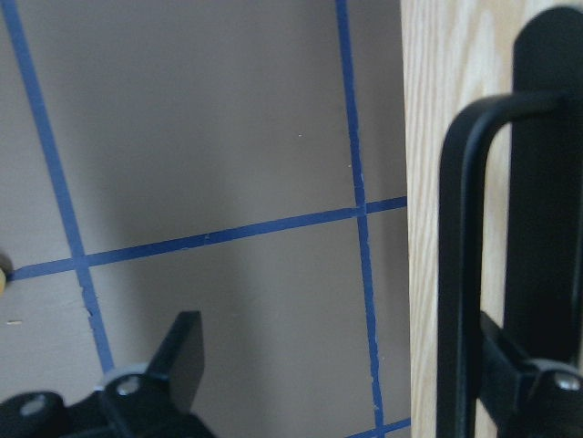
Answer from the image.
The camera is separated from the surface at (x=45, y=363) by 35.1cm.
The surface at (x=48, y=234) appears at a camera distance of 33.1cm.
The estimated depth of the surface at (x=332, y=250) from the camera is 39.6cm.
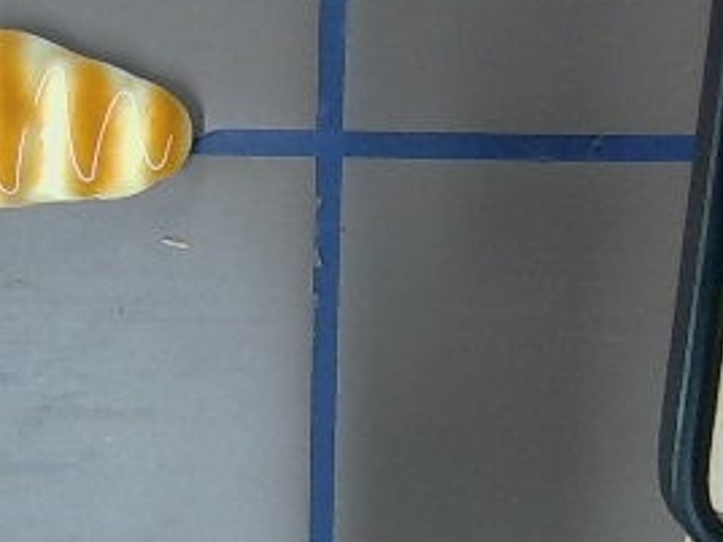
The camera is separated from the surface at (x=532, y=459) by 50.5cm.
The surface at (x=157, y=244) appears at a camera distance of 48.6cm.
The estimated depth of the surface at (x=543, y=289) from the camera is 49.6cm.
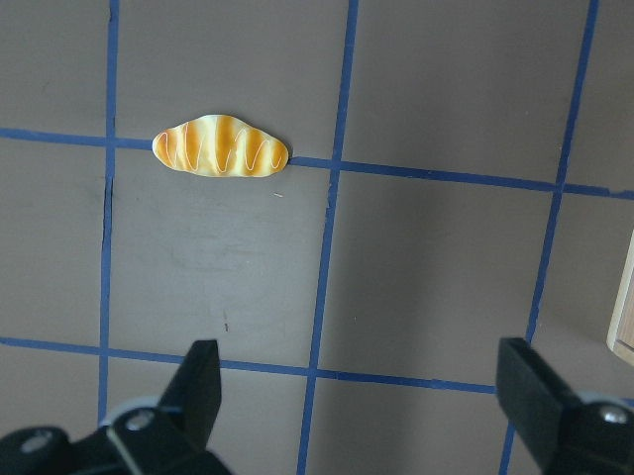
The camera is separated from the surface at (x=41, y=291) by 52.6cm.
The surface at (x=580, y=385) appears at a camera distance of 54.2cm.
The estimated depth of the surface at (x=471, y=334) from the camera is 53.3cm.
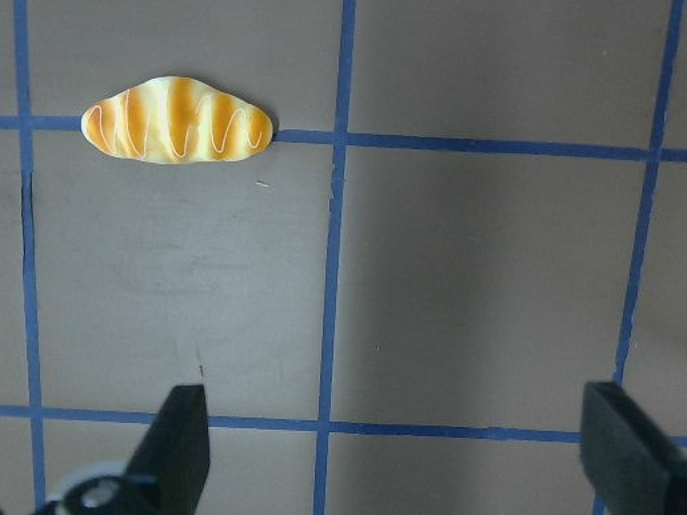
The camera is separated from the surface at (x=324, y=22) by 46.0cm.
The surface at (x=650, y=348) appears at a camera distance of 51.4cm.
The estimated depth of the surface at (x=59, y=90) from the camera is 47.3cm.
